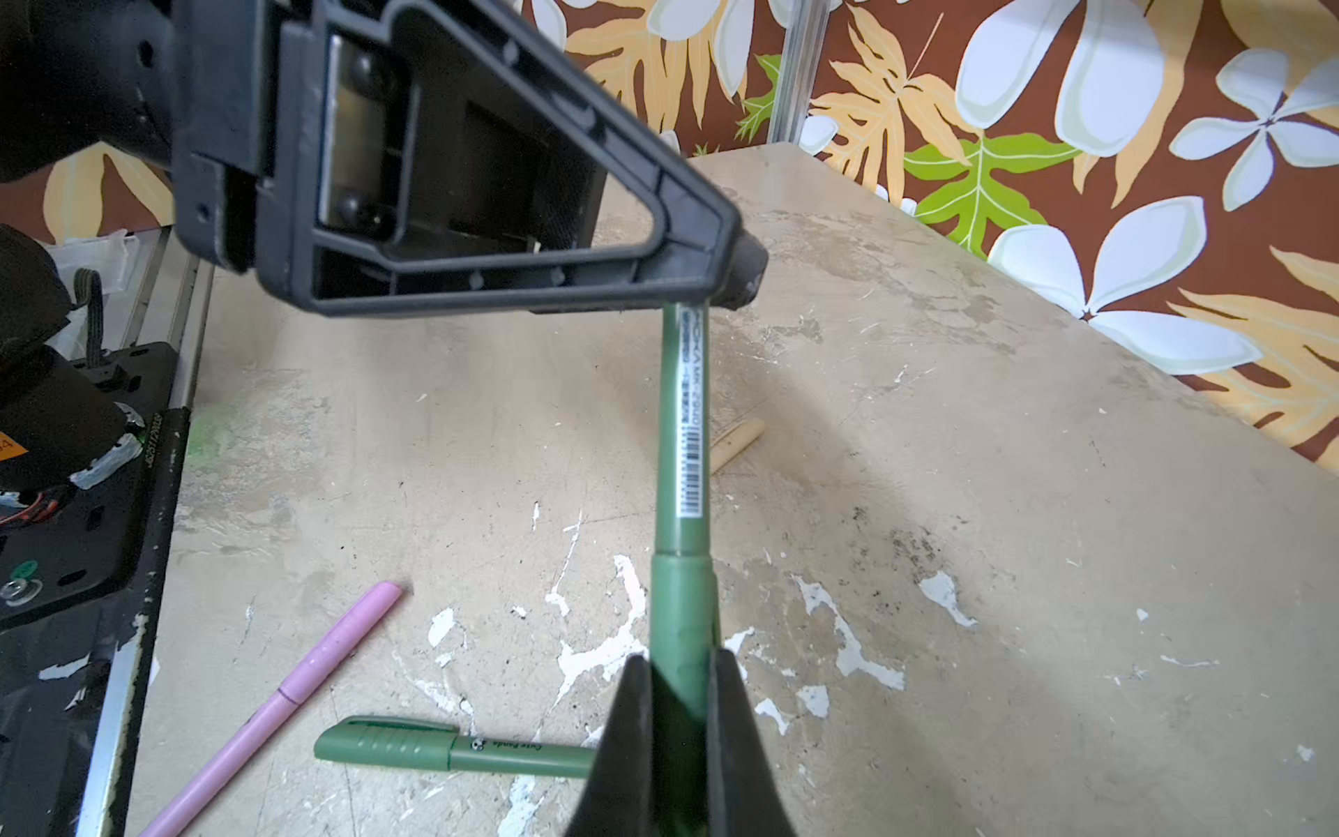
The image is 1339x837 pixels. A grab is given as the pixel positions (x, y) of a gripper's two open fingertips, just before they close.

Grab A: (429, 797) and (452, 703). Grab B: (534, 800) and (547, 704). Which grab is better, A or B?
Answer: A

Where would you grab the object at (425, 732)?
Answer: [[435, 808], [467, 704]]

